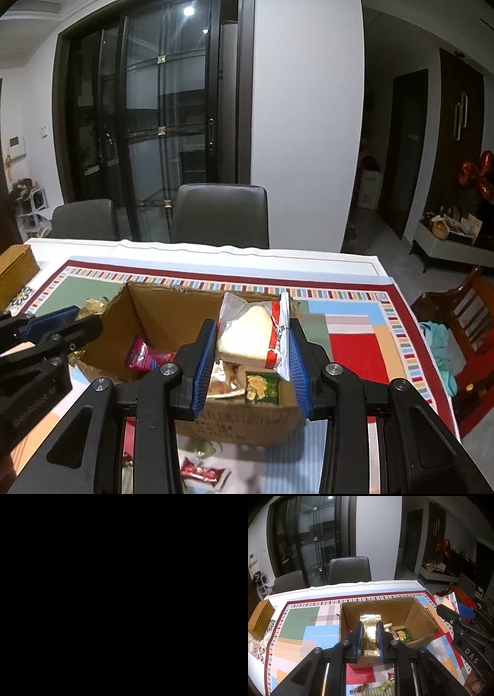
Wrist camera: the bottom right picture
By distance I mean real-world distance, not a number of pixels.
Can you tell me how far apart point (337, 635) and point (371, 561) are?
1.148m

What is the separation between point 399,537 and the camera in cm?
105.0

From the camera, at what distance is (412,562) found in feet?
8.530

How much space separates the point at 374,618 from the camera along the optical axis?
12.7 centimetres

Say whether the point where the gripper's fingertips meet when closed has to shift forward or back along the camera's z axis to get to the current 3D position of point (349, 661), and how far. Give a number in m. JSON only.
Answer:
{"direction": "back", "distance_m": 0.068}

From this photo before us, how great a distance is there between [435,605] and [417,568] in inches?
91.76

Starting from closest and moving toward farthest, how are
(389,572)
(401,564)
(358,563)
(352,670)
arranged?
(352,670)
(358,563)
(389,572)
(401,564)

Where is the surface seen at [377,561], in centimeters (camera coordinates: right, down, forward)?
(11.2, -54.9, 125.9)

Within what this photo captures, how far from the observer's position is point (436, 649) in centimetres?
27.4

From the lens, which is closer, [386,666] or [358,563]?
[386,666]

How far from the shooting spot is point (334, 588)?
0.574 meters

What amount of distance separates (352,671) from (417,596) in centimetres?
52.7

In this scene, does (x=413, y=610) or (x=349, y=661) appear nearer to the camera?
(x=349, y=661)

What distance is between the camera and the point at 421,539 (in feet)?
6.199

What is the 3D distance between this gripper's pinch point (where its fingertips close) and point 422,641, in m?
0.133

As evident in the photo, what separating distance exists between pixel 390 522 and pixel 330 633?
1.339 metres

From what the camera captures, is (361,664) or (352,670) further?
(352,670)

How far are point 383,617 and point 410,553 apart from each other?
121.23 inches

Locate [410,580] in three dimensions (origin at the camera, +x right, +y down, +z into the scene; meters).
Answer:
(0.321, -0.154, 0.687)

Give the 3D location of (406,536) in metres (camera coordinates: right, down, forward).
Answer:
(1.299, -2.253, 2.577)

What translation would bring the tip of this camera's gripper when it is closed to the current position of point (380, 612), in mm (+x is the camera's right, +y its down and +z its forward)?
(32, 3, 166)

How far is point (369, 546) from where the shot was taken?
3.621 feet

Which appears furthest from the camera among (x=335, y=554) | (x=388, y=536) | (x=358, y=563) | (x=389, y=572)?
(x=389, y=572)

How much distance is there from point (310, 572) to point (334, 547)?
0.591 meters

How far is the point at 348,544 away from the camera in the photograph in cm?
110.1

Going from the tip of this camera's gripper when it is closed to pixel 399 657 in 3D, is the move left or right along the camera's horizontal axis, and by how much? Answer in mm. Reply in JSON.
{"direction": "right", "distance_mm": 22}

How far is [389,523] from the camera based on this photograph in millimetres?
901
